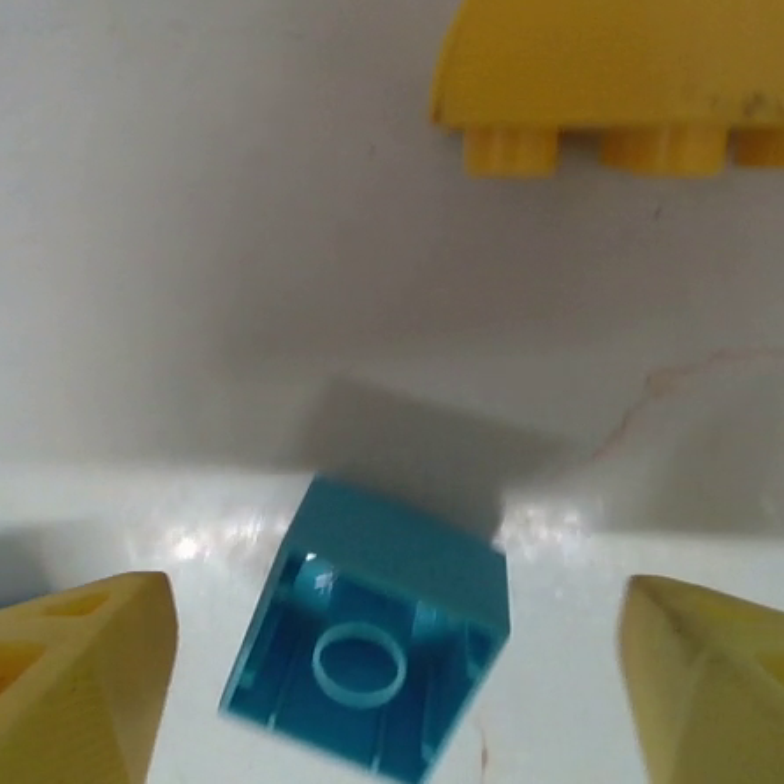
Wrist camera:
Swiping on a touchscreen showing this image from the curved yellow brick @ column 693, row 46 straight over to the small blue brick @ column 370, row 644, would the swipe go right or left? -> left
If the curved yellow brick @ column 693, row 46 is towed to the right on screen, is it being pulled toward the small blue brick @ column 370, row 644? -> no
